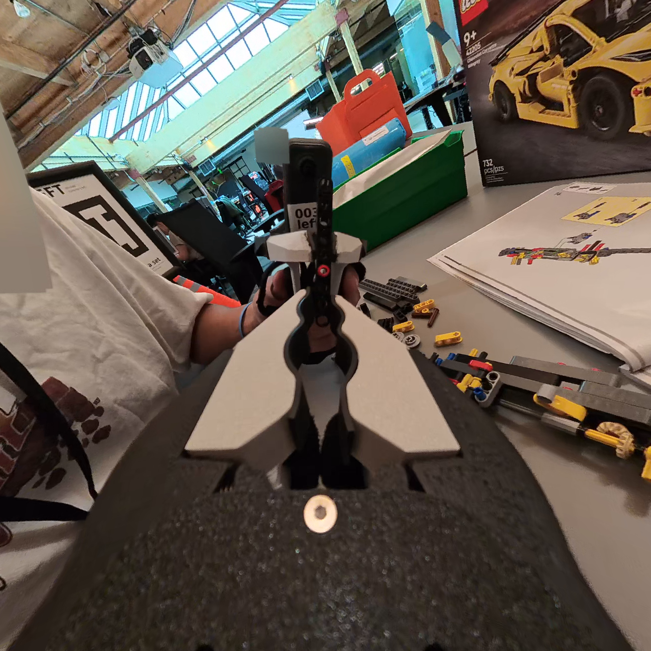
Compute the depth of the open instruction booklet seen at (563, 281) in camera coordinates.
about 235mm

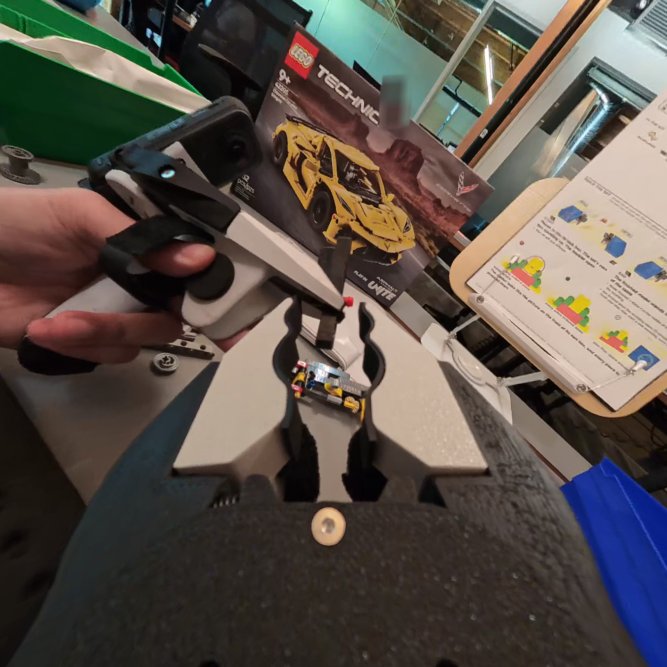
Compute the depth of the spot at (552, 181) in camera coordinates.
about 443mm

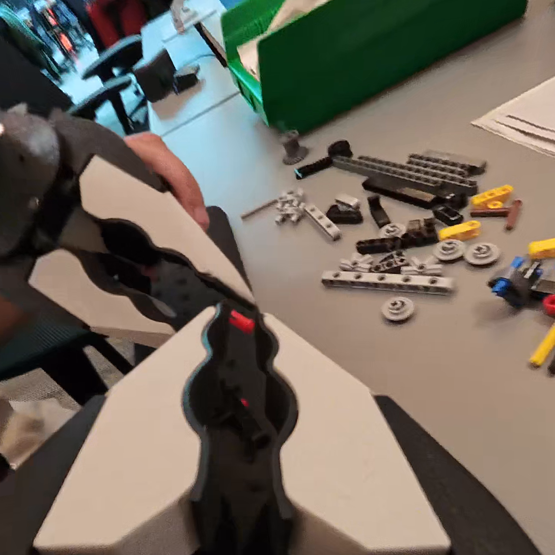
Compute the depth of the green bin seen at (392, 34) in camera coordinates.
about 471mm

